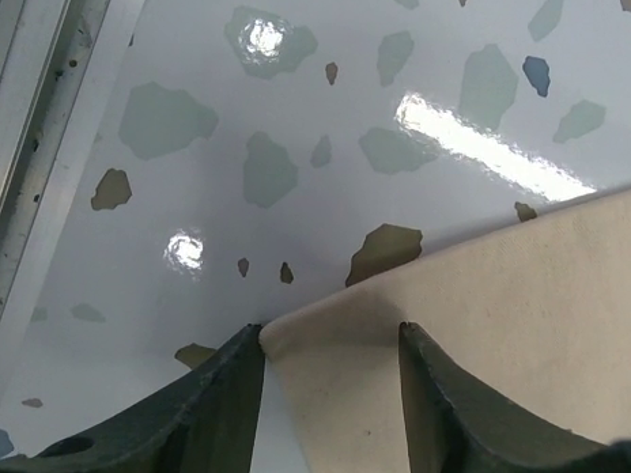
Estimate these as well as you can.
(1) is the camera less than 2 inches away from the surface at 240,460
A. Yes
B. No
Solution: B
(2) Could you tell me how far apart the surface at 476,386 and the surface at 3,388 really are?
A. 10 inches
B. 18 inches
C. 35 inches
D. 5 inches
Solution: D
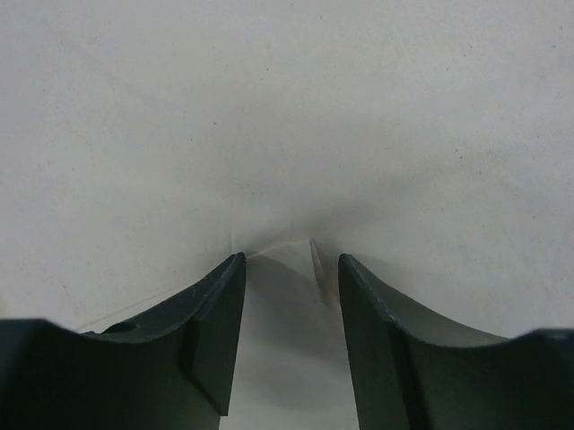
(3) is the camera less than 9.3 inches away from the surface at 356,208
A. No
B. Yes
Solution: B
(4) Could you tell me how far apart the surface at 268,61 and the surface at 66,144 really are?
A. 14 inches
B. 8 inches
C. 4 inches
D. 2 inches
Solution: C
